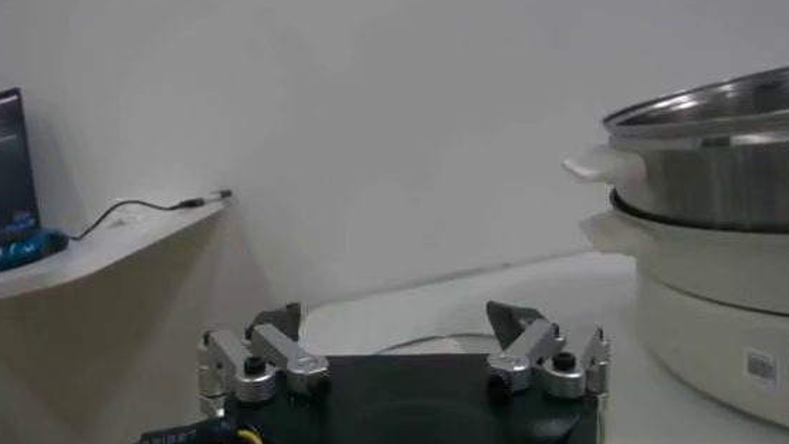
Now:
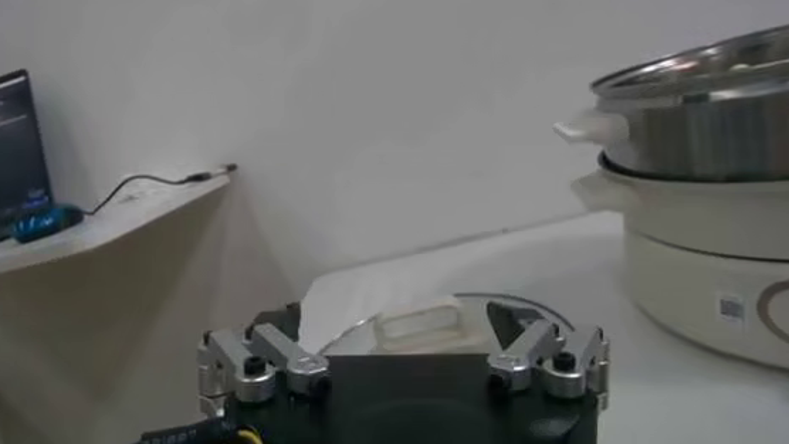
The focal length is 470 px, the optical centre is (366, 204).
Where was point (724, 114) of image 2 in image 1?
[747, 159]
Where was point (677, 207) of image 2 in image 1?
[698, 255]
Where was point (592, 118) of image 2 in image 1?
[605, 156]
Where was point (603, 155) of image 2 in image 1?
[615, 194]
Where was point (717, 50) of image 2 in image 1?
[733, 86]
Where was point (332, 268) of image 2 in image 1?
[327, 300]
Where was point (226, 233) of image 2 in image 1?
[218, 261]
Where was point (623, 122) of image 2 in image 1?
[639, 163]
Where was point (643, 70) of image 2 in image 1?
[656, 105]
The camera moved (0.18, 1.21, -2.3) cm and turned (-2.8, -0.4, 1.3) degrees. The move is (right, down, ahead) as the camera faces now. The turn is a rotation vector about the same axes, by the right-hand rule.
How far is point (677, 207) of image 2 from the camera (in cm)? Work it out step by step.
In image 1: (698, 255)
Lens distortion: small
Corrected for the turn = (698, 255) rotated by (2.8, 0.4, -1.3) degrees = (703, 224)
Shift in x = 703 - 677 = 26 px
Pixels from centre = 703 - 366 = 337 px
Depth = (focal length * move right - pixels from centre * move ahead) / shift = (470 * 0.18 - 337 * (-2.3)) / 26 = (84.6 - (-775.1)) / 26 = 859.7 / 26 = 33.1 cm
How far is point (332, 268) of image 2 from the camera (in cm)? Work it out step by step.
In image 1: (327, 300)
Lens distortion: small
Corrected for the turn = (327, 300) rotated by (2.8, 0.4, -1.3) degrees = (333, 277)
Shift in y = 277 - 268 = 9 px, too small to triangulate
Depth ~ 80.5 cm
